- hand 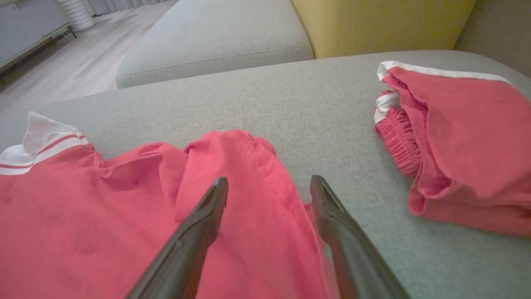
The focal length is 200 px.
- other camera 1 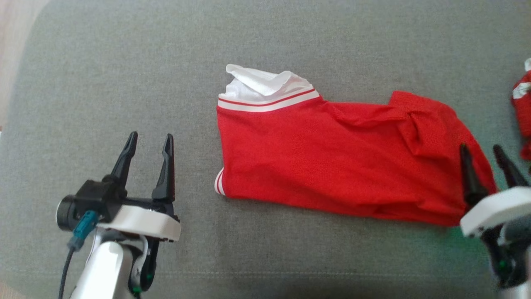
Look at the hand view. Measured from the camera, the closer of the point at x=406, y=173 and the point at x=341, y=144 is the point at x=406, y=173.
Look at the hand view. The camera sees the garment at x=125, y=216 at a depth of 6.2 inches.
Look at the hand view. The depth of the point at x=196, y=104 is 11.7 inches.
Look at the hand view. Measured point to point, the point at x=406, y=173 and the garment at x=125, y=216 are 8.9 inches apart.
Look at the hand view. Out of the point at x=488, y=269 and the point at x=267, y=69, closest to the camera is the point at x=488, y=269.
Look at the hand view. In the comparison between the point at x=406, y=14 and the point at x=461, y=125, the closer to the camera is the point at x=461, y=125.
